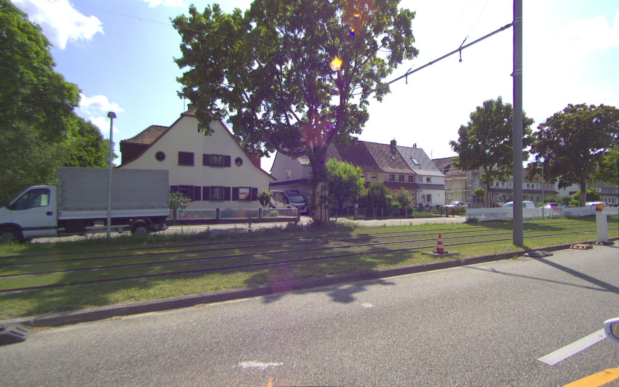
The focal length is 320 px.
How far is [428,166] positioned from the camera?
50867 mm

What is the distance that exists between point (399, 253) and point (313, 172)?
10.1 m

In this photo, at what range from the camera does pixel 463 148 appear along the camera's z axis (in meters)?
25.6

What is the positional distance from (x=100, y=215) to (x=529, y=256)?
1483 centimetres

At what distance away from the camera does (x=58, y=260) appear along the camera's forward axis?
8.11m

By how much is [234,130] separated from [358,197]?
22.2 meters

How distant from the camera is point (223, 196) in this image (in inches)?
1132

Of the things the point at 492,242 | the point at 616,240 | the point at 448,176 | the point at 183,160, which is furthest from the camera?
the point at 448,176

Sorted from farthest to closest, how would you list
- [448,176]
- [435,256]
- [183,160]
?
1. [448,176]
2. [183,160]
3. [435,256]

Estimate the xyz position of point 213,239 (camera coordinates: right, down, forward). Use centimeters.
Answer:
(-380, 160, 1224)

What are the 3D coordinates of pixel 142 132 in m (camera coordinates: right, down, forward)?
(-14.97, -5.41, 28.09)

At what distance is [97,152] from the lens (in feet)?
124

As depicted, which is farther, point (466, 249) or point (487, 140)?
point (487, 140)

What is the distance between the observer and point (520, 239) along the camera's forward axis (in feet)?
39.2

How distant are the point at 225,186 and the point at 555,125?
117 feet

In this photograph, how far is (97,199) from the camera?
12.3 m

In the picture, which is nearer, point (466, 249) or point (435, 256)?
point (435, 256)

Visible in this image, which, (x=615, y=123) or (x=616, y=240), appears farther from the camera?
(x=615, y=123)

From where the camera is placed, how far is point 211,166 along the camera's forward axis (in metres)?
28.2

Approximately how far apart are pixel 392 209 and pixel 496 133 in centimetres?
1128

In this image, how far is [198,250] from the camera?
971 centimetres

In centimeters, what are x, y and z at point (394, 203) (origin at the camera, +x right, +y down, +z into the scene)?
(839, 78, 3211)

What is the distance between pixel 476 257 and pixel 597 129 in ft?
120
